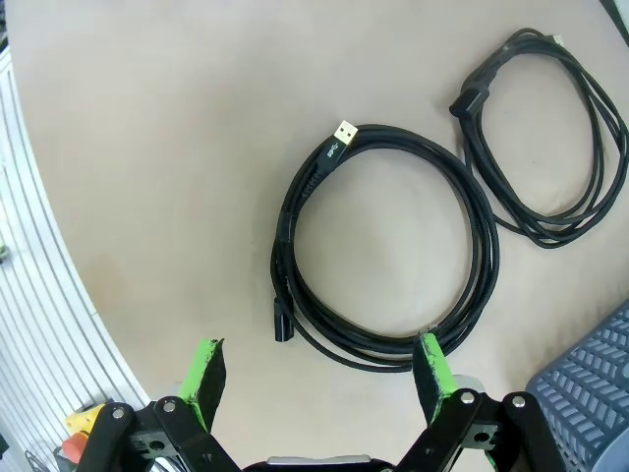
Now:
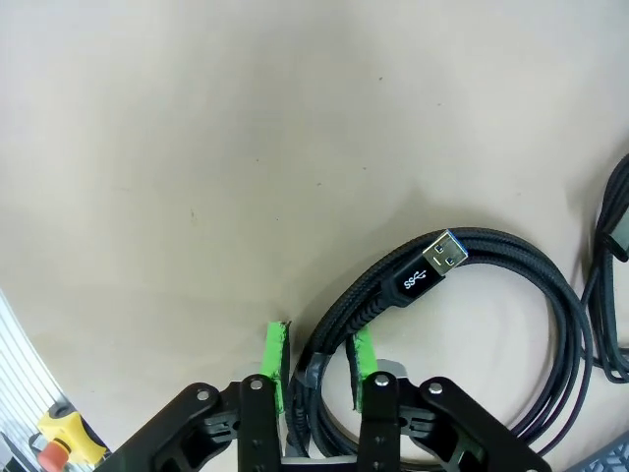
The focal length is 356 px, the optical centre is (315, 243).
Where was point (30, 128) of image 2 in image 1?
[101, 118]
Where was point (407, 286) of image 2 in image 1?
[329, 155]
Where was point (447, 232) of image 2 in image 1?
[344, 121]
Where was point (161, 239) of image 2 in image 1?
[188, 168]
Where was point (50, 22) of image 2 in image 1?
[113, 57]
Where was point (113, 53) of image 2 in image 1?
[157, 71]
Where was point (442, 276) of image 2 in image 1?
[347, 144]
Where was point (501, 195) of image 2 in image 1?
[384, 111]
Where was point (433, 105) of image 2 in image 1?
[333, 71]
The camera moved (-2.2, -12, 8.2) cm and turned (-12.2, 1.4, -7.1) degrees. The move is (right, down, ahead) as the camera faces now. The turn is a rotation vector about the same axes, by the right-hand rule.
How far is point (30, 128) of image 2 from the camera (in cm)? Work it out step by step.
Match in image 1: (101, 118)
Lens distortion: too large to triangulate
Estimated depth ≈ 13.9 cm
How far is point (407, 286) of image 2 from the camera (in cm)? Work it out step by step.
Match in image 1: (329, 155)
Lens distortion: small
Without the rotation = (329, 155) rotated by (12.2, -1.4, 7.1) degrees = (338, 71)
Parallax in y = 71 - 286 = -215 px
Pixels from centre = 71 - 243 = -172 px
Depth = (focal length × move down - pixels from centre × move ahead) / parallax = (356 × (-12) - (-172) × 8.2) / (-215) = (-4272 - (-1410.4)) / (-215) = -2861.6 / (-215) = 13.3 cm
